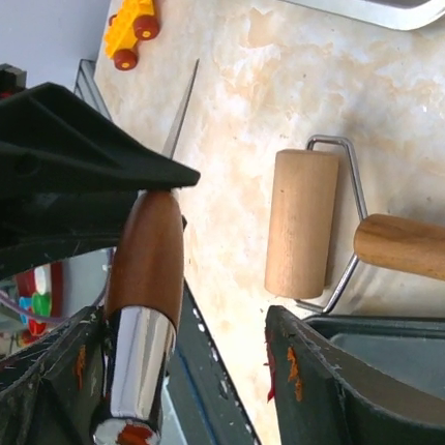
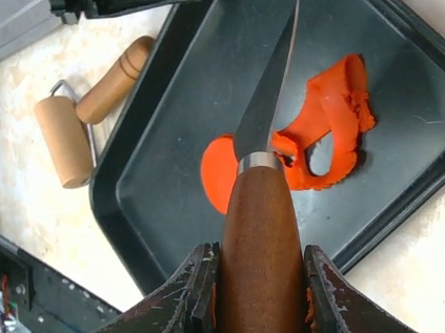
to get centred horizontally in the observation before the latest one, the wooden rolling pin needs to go left.
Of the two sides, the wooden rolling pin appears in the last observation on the left.
